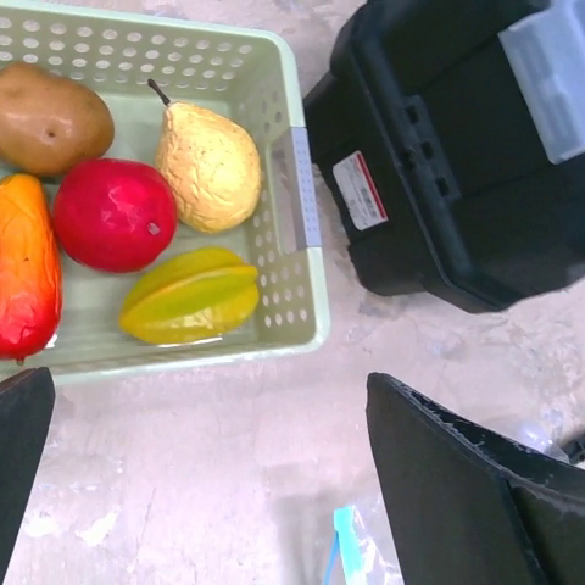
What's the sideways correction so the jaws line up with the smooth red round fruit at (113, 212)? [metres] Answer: Left: 0.061m.
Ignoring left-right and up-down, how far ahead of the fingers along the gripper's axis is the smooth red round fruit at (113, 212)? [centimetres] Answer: 15.3cm.
